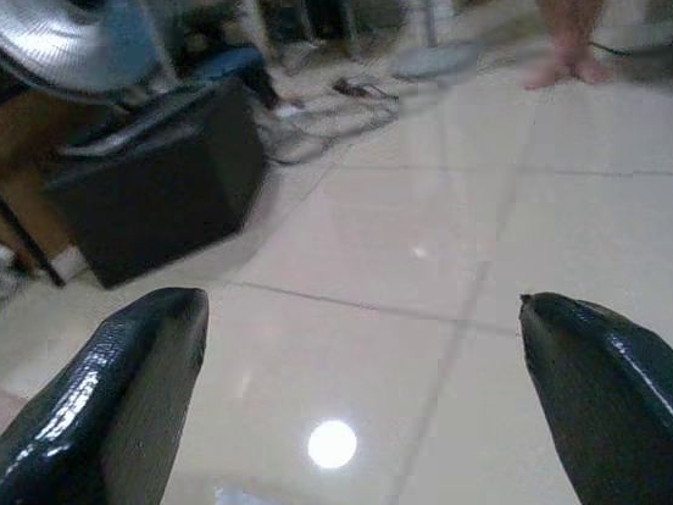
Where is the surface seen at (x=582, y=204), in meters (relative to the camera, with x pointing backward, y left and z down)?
(-0.987, -0.484, -0.095)

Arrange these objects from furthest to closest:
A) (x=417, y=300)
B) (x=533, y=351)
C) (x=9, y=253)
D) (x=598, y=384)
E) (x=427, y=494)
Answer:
(x=9, y=253) → (x=417, y=300) → (x=427, y=494) → (x=533, y=351) → (x=598, y=384)

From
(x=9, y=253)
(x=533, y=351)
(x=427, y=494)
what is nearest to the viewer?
(x=533, y=351)

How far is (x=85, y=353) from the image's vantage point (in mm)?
68

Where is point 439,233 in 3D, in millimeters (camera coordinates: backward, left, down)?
(-1014, -209, -38)

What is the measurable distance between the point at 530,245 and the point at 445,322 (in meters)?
0.239

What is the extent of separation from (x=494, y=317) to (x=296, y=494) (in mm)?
420

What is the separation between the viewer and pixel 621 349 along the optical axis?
0.073m

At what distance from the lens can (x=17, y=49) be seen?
923 mm

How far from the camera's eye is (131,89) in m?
1.073

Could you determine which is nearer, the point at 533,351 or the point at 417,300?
the point at 533,351

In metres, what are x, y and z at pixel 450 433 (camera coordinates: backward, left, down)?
(-0.691, -0.159, 0.253)

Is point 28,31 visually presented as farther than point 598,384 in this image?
Yes

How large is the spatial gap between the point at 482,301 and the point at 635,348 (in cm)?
81.7

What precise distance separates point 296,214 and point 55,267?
0.640 m

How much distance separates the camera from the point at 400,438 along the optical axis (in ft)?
2.302

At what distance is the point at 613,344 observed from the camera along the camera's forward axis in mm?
74

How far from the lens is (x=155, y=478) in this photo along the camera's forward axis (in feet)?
0.250

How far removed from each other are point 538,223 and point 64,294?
105.8 centimetres

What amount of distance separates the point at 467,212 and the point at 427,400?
1.490 ft

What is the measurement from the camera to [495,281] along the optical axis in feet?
2.914

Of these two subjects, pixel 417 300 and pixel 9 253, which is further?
pixel 9 253

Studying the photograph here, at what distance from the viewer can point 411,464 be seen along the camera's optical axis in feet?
2.196
